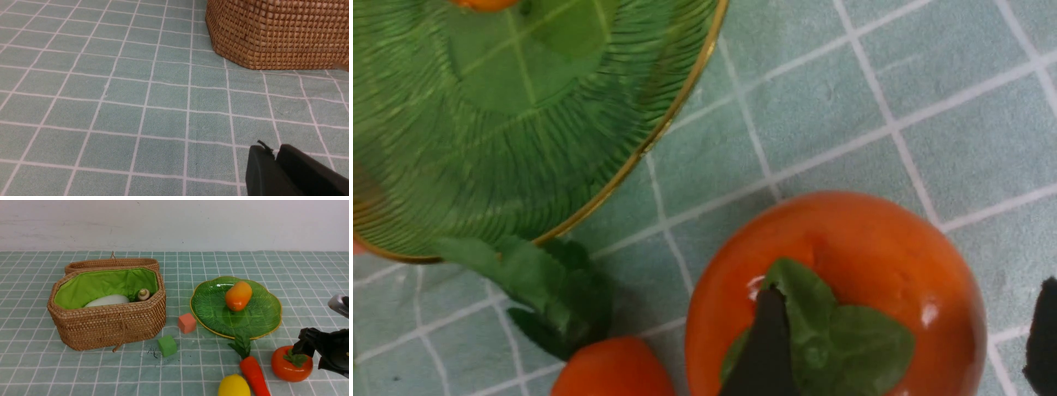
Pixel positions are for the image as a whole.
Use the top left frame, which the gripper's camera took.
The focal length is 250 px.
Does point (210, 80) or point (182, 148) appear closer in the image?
point (182, 148)

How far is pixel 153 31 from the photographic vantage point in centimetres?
38.3

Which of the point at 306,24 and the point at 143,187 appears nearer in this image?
the point at 143,187

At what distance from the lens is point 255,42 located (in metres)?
0.31

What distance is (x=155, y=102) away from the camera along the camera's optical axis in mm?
280

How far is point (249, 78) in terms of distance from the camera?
325 millimetres

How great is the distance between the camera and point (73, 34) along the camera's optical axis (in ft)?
1.17

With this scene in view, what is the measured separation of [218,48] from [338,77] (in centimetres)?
17.0

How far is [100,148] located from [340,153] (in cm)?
24.0

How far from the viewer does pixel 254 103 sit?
29.3 centimetres

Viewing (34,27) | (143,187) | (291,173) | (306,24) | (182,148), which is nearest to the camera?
(291,173)

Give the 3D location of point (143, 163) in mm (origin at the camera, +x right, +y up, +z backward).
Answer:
(-30, -57, -225)

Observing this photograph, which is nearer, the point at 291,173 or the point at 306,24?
the point at 291,173

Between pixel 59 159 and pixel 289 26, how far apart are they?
285mm

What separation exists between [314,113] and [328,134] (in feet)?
0.10

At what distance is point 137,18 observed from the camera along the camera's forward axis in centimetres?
40.7

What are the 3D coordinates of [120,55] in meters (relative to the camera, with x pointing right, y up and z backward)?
(-0.076, 0.062, -0.335)

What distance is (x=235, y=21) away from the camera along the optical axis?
310mm

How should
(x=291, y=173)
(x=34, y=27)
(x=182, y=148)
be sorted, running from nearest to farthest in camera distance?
(x=291, y=173), (x=182, y=148), (x=34, y=27)

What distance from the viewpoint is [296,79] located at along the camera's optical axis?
0.33 m

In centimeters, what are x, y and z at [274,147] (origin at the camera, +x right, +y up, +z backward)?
(9.9, -4.7, -25.1)

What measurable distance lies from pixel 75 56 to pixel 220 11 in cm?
19.9

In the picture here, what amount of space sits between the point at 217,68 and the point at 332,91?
150 millimetres
